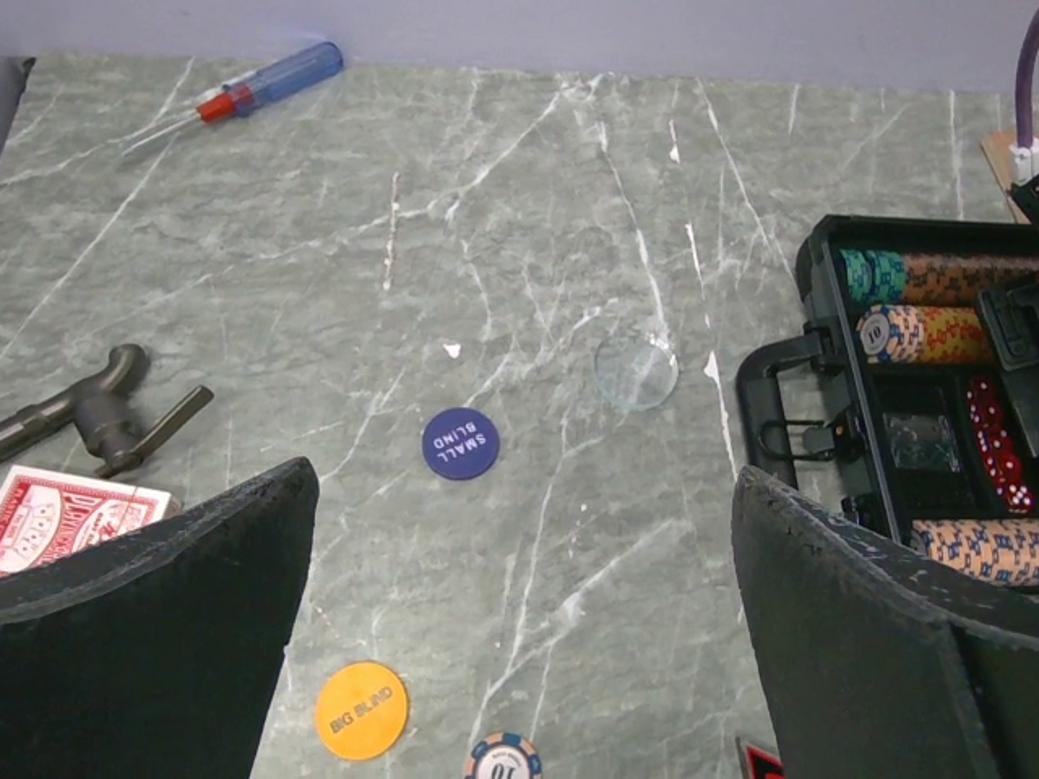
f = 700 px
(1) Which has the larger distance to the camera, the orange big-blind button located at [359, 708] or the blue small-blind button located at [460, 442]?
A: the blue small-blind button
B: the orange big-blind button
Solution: A
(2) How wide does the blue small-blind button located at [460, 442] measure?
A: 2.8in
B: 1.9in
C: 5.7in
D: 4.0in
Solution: B
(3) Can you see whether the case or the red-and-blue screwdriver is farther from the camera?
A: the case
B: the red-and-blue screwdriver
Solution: B
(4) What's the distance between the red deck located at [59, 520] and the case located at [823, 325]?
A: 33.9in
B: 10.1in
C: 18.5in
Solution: C
